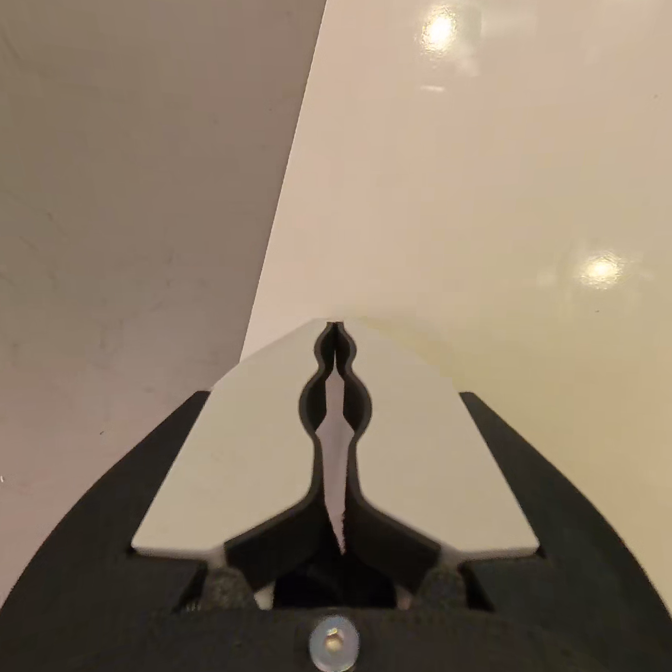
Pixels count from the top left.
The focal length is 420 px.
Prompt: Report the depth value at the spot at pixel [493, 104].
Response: 5.9 in

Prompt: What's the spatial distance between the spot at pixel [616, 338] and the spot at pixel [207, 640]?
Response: 6.2 in

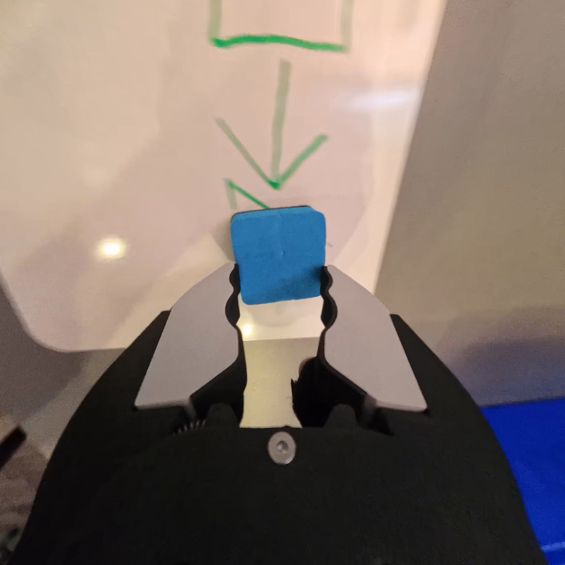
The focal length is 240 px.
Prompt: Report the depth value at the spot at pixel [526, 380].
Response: 9.5 in

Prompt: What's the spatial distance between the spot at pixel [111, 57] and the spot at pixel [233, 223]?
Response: 3.4 in

